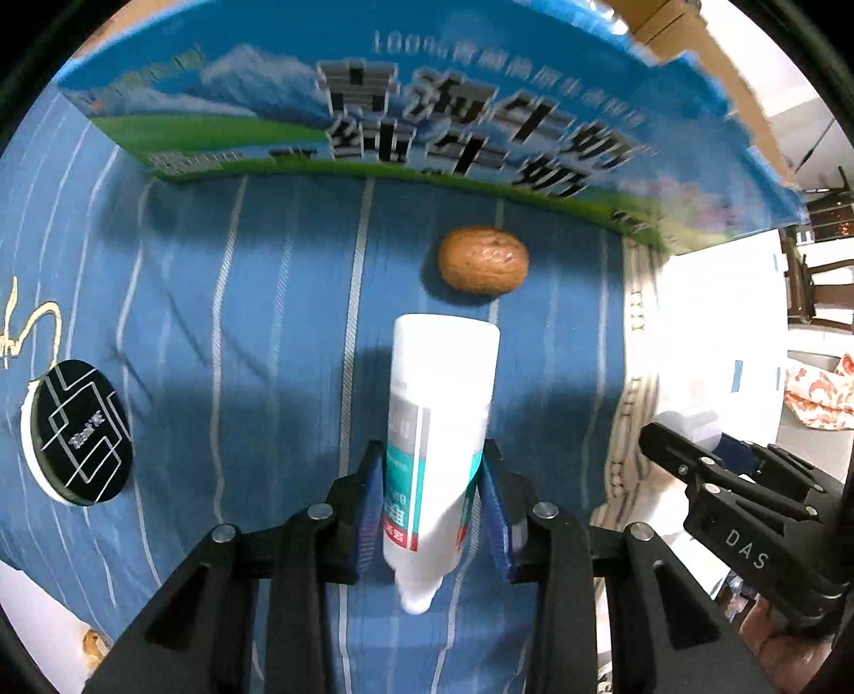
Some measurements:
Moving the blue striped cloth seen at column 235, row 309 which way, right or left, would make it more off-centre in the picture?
left
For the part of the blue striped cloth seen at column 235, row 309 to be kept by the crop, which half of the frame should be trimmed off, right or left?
right
